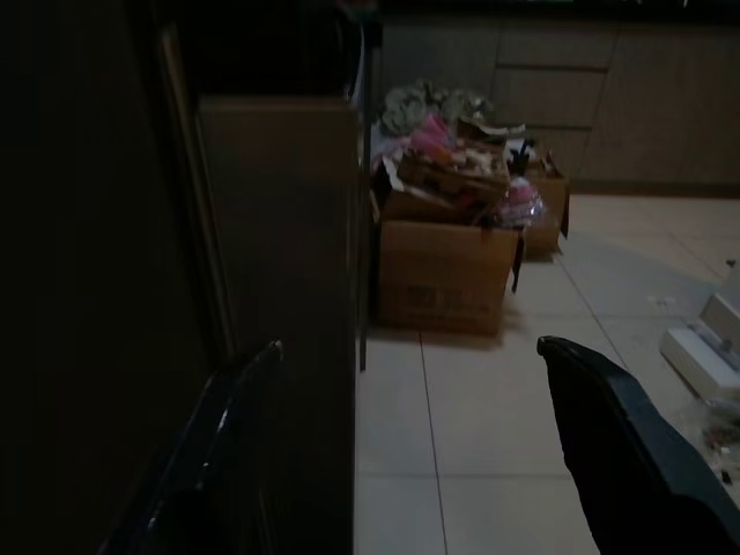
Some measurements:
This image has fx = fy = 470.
Prompt: What's the spatial distance between the point at column 241, row 519 and the point at column 223, row 456? I need it in metres.
Response: 0.014

Prompt: What's the spatial distance between the point at column 153, row 518 and the point at column 527, row 192? I need it in metres.
Response: 1.251

Prompt: What's the spatial distance between the point at column 633, row 419 and the point at column 457, row 152? I need it in metres.
Response: 1.241

